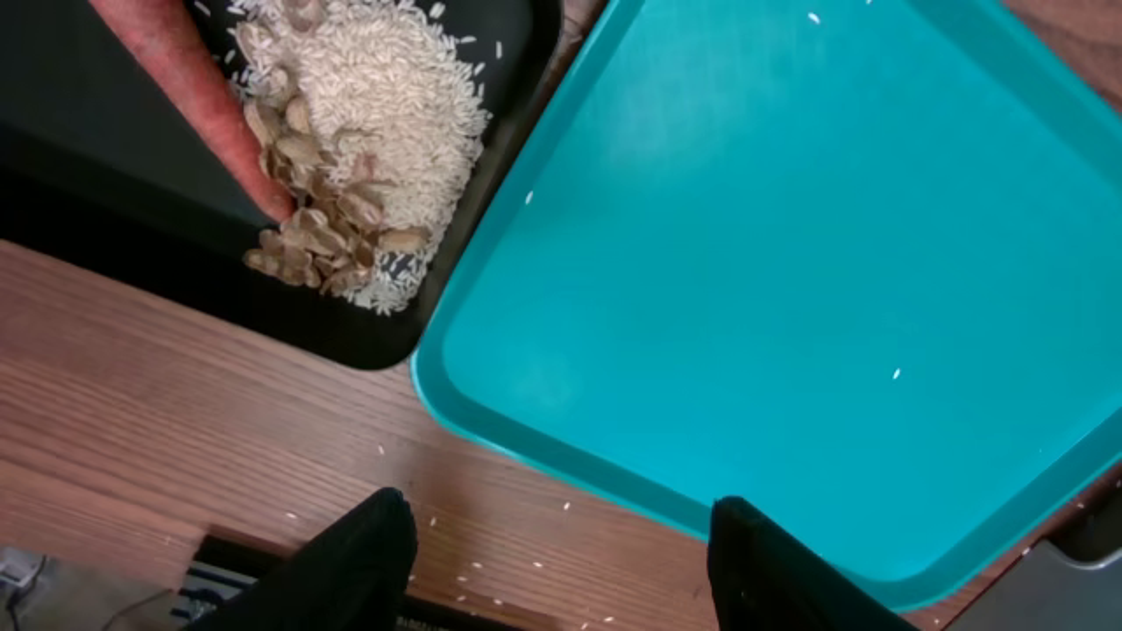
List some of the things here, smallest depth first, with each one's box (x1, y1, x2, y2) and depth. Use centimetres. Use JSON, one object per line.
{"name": "carrot", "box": [91, 0, 293, 221], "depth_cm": 20.8}
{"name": "pile of white rice", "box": [231, 0, 491, 314], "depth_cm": 23.5}
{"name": "black tray", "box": [0, 0, 563, 370], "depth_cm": 25.2}
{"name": "blue plastic tray", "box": [414, 0, 1122, 610], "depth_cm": 29.7}

